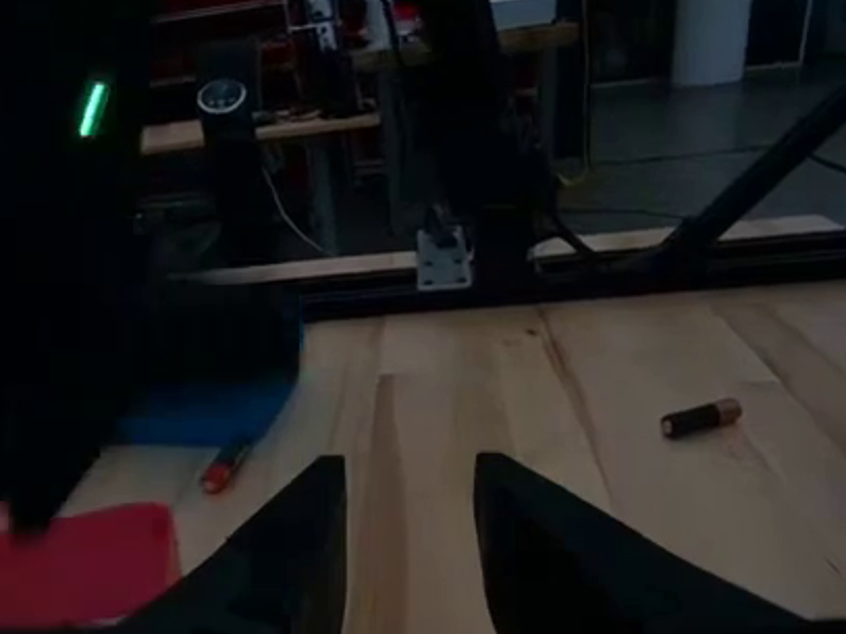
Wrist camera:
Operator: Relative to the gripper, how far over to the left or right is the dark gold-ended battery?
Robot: right by 19.3 cm
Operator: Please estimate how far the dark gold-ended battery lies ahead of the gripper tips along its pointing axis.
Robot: roughly 28.0 cm
